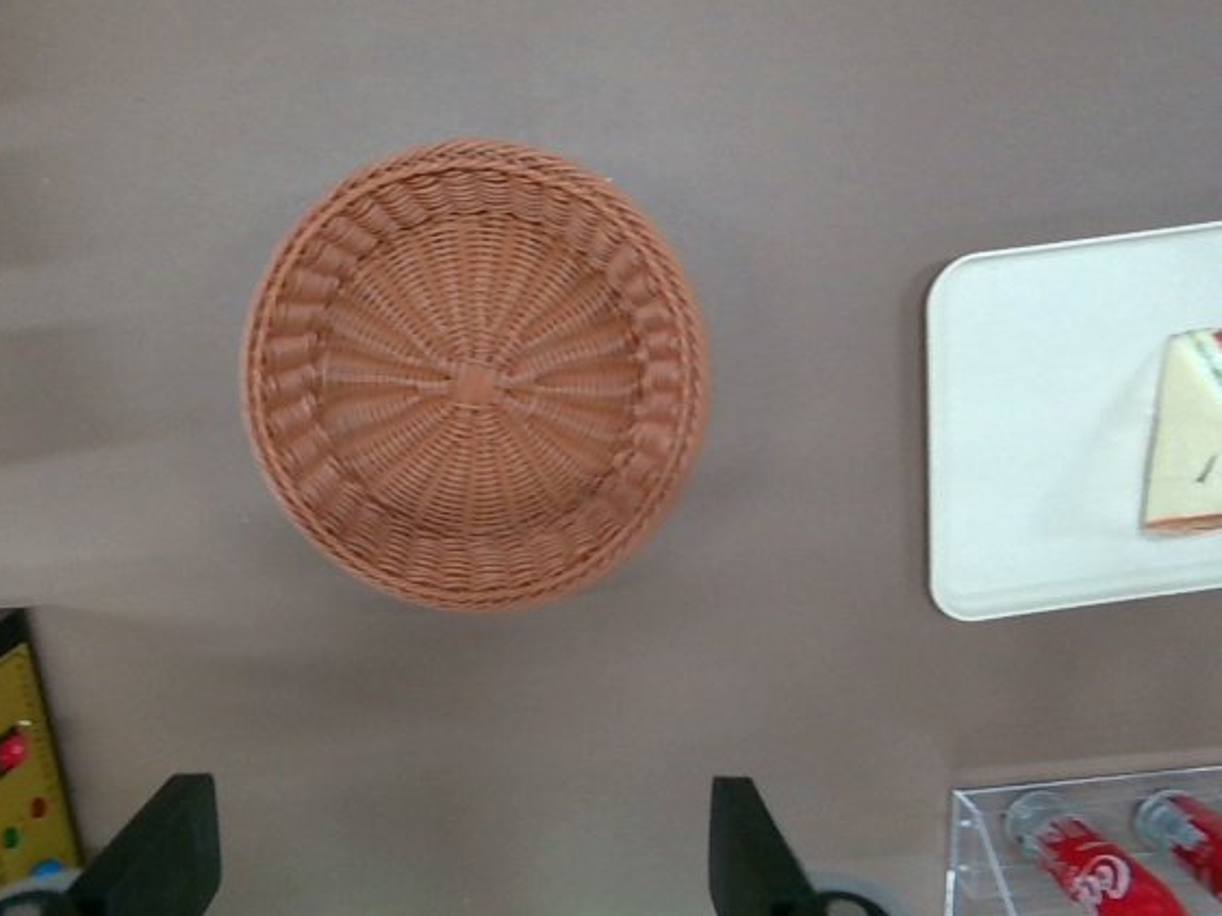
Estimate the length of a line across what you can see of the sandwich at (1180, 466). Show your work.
Real size ≈ 15.0 cm
Edges: (1180, 335), (1180, 537)
Size in pixels = 537 - 335 = 202 px
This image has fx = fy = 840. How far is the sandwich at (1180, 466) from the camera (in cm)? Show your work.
Distance from the camera = focal length · real size / size in pixels = 840 · 15.0 / 202 = 62.4 cm
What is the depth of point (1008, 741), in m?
0.667
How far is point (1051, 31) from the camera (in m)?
0.543
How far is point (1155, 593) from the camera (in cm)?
63.7
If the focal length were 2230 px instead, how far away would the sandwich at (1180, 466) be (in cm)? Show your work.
Distance from the camera = focal length · real size / size in pixels = 2230 · 15.0 / 202 = 165.6 cm
